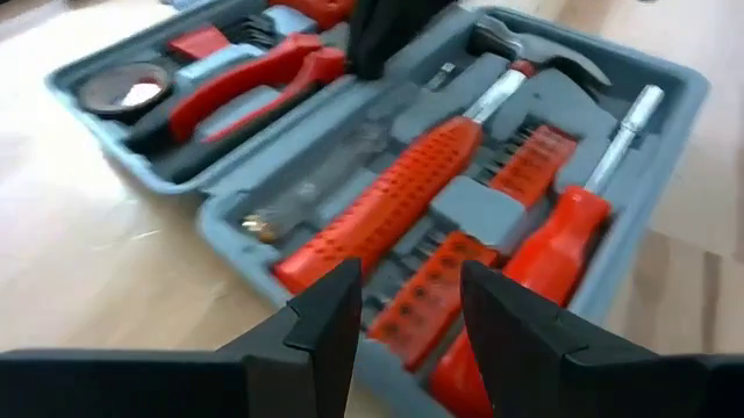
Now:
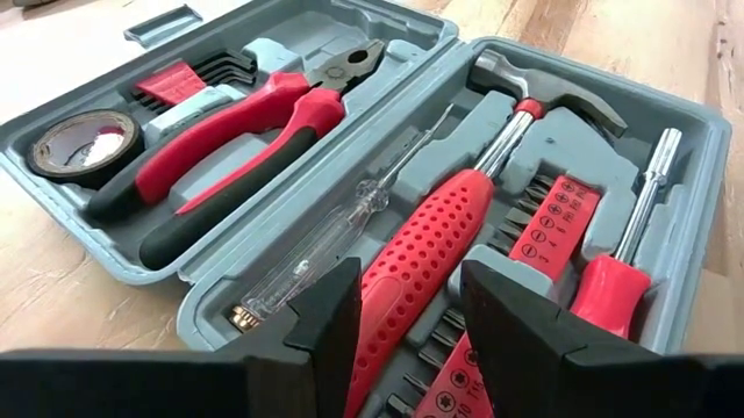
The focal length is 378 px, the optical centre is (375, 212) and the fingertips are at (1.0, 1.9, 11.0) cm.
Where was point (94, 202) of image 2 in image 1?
[133, 134]
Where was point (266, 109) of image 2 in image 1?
[282, 64]
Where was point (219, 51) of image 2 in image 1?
[242, 16]
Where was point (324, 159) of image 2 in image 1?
[330, 106]
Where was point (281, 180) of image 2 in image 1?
[291, 121]
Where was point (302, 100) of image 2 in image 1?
[313, 57]
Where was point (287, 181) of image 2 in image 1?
[296, 122]
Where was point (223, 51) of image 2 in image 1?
[246, 16]
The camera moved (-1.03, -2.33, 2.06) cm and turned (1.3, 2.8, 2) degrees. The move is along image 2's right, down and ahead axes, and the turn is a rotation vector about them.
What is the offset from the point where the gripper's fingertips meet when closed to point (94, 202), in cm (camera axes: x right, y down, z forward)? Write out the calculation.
Same point in image 1: (133, 134)
Lens distortion: small
Without the rotation = (133, 134) rotated by (-1.3, -2.8, -2) degrees = (105, 149)
Parallax in y = 149 − 202 = -53 px
Pixels from centre = 149 − 212 = -63 px
Depth = (focal length × move down − pixels from centre × move ahead) / parallax = (378 × (-2.33) − (-63) × 2.06) / (-53) = (-880.74 − (-129.78)) / (-53) = -750.96 / (-53) = 14.2 cm
Right of the camera = (x − centre x) × depth / focal length = (94 − 375) × 14.2 / 378 = -10.6 cm
Down from the camera = (y − centre y) × depth / focal length = (202 − 212) × 14.2 / 378 = -0.4 cm
Offset = (right, down, depth) − fingertips = (-10.6, -0.4, 14.2) − (1.0, 1.9, 11.0) = (-11.6, -2.3, 3.2) cm
Between the fingers? no
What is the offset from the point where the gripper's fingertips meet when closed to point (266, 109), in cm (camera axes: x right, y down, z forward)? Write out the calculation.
Same point in image 1: (282, 64)
Lens distortion: small
Without the rotation = (282, 64) rotated by (-1.3, -2.8, -2) degrees = (258, 76)
Parallax in y = 76 − 109 = -33 px
Pixels from centre = 76 − 212 = -136 px
Depth = (focal length × move down − pixels from centre × move ahead) / parallax = (378 × (-2.33) − (-136) × 2.06) / (-33) = (-880.74 − (-280.16)) / (-33) = -600.58 / (-33) = 18.2 cm
Right of the camera = (x − centre x) × depth / focal length = (266 − 375) × 18.2 / 378 = -5.2 cm
Down from the camera = (y − centre y) × depth / focal length = (109 − 212) × 18.2 / 378 = -5.0 cm
Offset = (right, down, depth) − fingertips = (-5.2, -5.0, 18.2) − (1.0, 1.9, 11.0) = (-6.2, -6.9, 7.2) cm
Between the fingers? no
